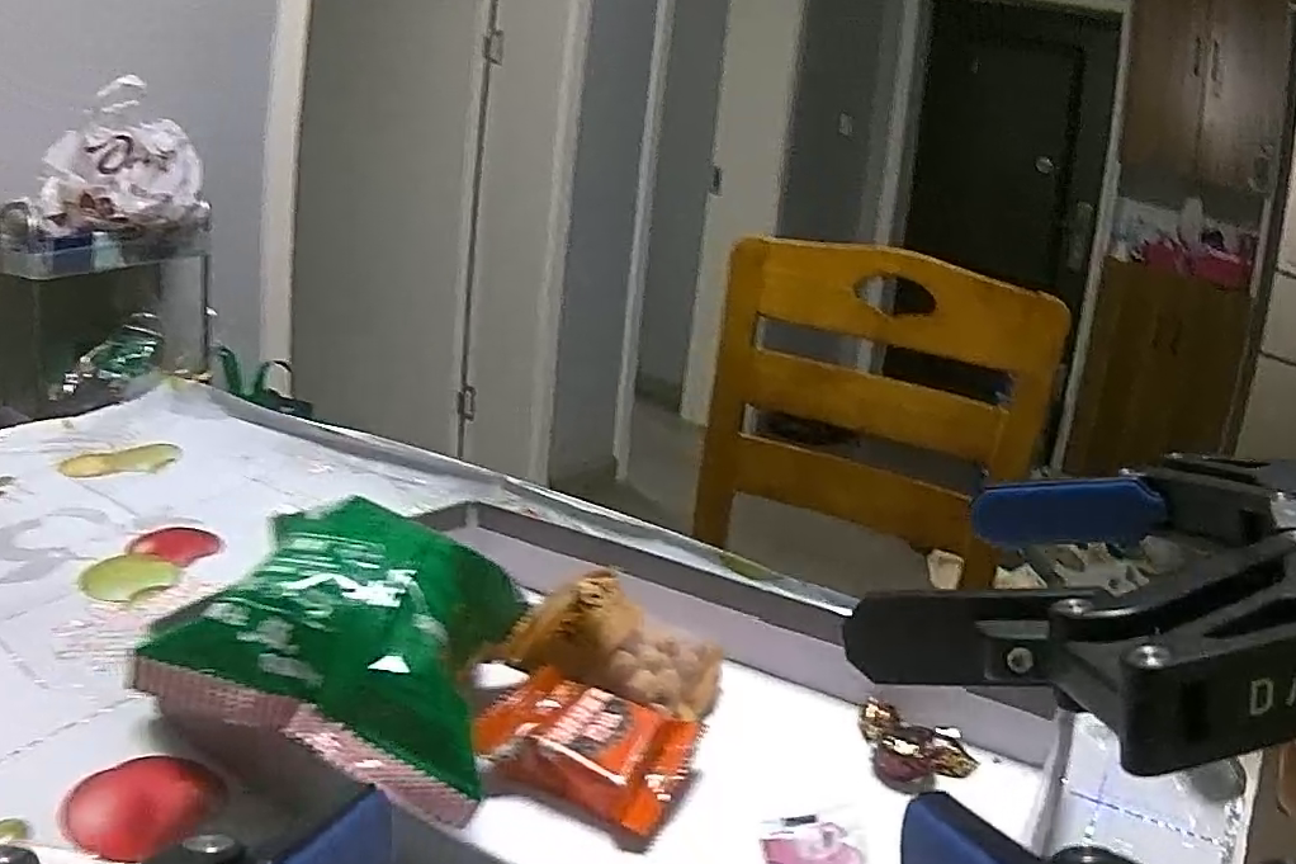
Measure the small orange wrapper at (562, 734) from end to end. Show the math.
Physical size ≈ 7.0 cm
Endpoints: (494, 704), (681, 787)
Apparent size = √((681 - 494)² + (787 - 704)²) = 205 px
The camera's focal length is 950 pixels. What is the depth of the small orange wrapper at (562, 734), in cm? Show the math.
Distance from the camera = focal length × physical size / apparent size = 950 × 7.0 / 205 = 32.4 cm
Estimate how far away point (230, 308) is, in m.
1.661
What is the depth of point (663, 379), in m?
3.616
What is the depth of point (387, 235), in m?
2.576
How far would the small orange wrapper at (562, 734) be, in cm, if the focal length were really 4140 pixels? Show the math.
Distance from the camera = focal length × physical size / apparent size = 4140 × 7.0 / 205 = 141.4 cm
